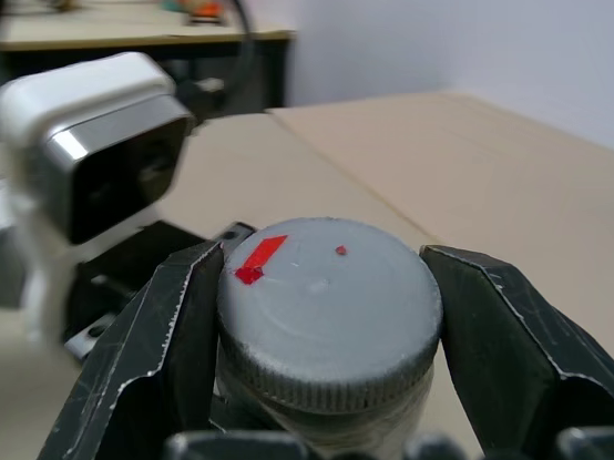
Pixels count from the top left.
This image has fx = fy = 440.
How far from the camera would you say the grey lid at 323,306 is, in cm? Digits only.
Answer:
8.9
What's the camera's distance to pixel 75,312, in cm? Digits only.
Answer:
14.6
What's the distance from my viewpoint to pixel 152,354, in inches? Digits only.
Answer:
2.4
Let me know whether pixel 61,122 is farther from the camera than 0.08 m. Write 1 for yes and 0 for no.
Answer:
1
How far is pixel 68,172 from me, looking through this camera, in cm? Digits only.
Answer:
10.7
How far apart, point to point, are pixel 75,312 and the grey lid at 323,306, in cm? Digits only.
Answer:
10.1
